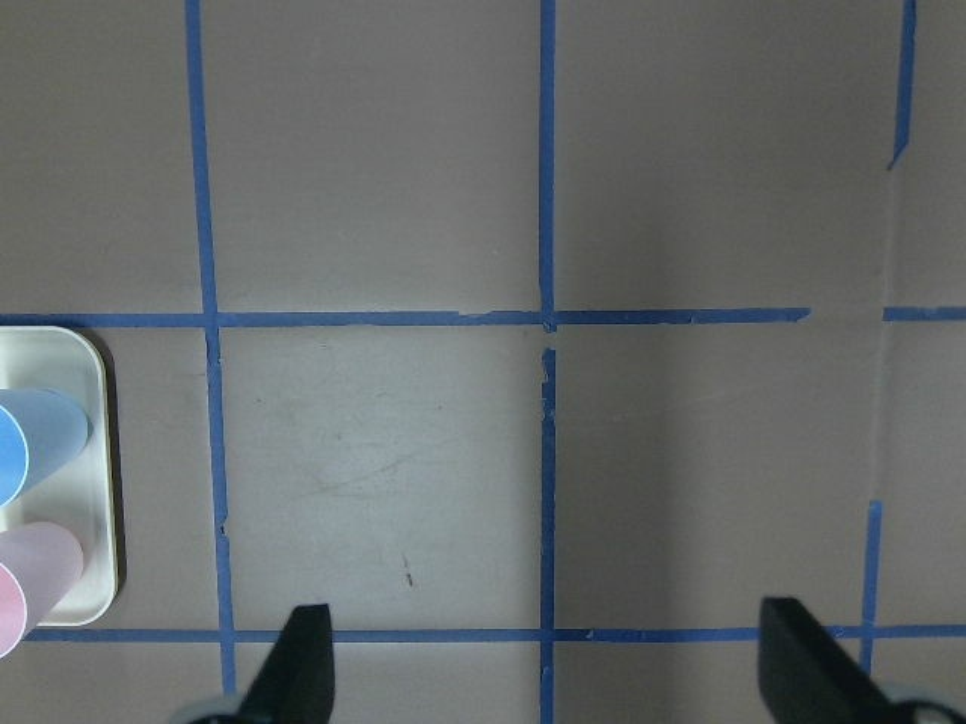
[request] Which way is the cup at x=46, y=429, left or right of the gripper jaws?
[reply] left
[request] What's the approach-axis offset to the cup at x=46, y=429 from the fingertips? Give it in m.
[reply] 0.288 meters
